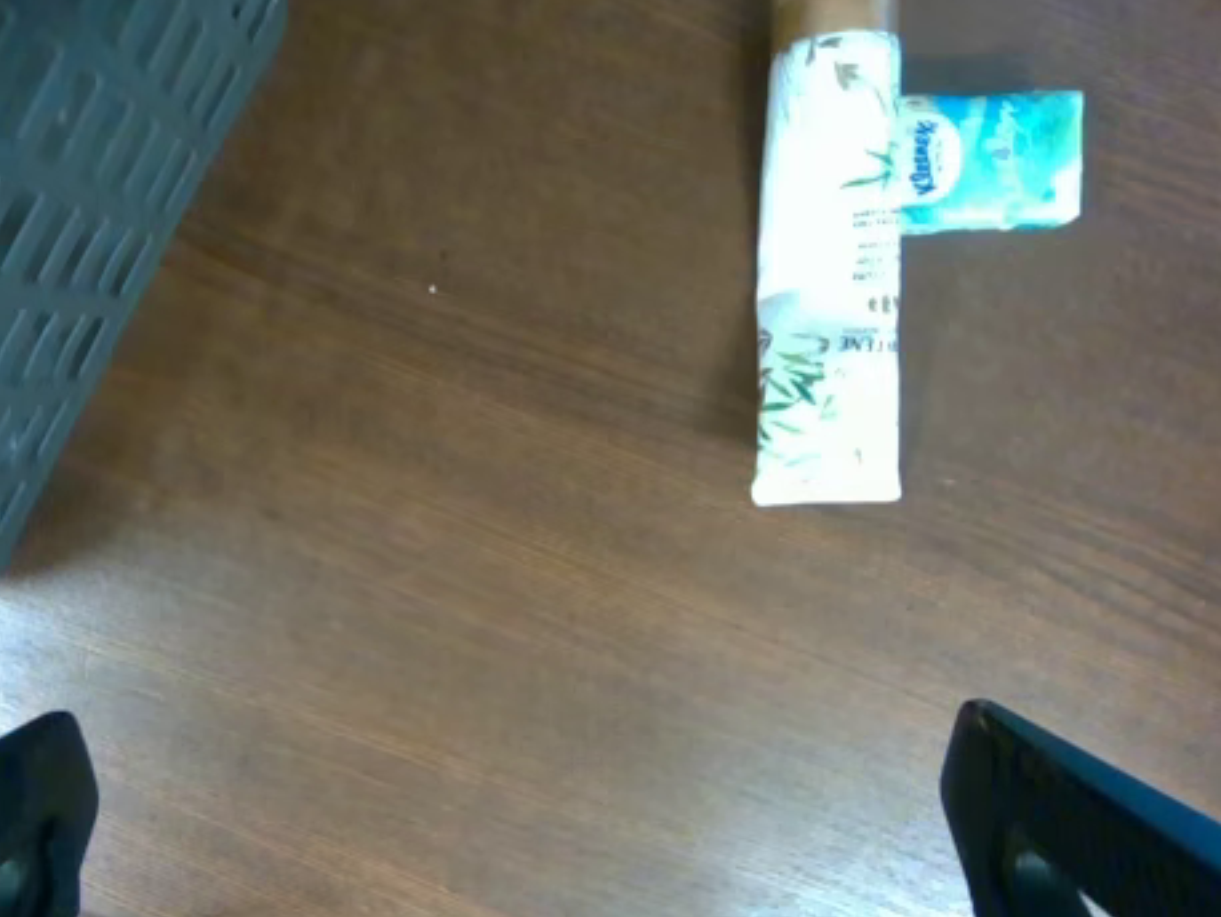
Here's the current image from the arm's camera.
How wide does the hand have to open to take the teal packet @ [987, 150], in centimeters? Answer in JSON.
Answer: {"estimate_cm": 5.1}
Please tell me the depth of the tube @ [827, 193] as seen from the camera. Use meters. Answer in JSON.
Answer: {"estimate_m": 0.332}
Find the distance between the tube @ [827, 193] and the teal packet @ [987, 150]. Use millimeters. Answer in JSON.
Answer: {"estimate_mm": 71}
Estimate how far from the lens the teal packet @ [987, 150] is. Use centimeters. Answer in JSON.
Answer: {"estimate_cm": 34.1}
